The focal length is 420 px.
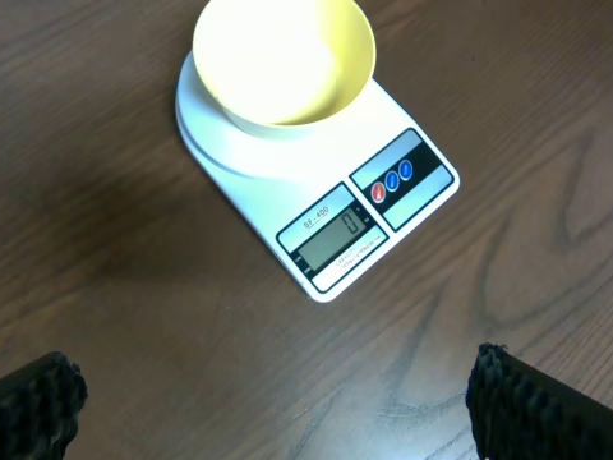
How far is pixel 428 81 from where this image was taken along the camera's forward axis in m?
0.37

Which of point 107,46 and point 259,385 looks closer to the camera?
point 259,385

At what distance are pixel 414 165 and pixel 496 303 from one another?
12.3 centimetres

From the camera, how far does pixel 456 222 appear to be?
0.34m

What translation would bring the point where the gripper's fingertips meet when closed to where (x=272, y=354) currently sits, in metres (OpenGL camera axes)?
(-0.017, -0.057, -0.205)

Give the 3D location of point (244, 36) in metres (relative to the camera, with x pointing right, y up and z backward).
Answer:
(-0.046, 0.143, -0.303)

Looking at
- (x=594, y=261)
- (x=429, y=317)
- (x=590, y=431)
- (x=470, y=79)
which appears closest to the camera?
(x=590, y=431)

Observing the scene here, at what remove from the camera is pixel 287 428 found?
289 millimetres

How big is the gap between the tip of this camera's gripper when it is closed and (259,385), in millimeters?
215

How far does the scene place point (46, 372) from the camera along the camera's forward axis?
7.9 cm

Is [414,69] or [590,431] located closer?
[590,431]

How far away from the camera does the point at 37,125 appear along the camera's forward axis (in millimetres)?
324

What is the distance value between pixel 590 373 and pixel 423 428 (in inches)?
5.34

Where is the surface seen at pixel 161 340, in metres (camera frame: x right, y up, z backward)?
(-0.105, -0.080, -0.294)

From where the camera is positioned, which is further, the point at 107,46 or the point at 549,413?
the point at 107,46

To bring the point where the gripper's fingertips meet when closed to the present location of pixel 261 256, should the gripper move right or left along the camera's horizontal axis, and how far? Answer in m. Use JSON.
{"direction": "left", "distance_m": 0.027}

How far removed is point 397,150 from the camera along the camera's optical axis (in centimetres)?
32.7

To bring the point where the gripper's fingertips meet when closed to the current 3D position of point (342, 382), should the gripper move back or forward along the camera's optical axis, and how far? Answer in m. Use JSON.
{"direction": "forward", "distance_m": 0.206}

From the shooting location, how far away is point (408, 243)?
33.2 cm

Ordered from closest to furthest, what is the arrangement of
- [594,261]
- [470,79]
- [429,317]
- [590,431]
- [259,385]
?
[590,431] → [259,385] → [429,317] → [594,261] → [470,79]

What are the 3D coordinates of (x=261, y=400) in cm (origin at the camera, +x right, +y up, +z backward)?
(-3.2, -12.1, -29.2)

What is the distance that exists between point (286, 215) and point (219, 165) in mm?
62

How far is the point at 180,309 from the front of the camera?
0.30 m

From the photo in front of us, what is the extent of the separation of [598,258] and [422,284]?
14.8cm

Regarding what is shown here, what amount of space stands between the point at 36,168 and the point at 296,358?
25.3 cm

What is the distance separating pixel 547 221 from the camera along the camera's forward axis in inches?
13.76

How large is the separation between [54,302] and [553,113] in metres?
0.44
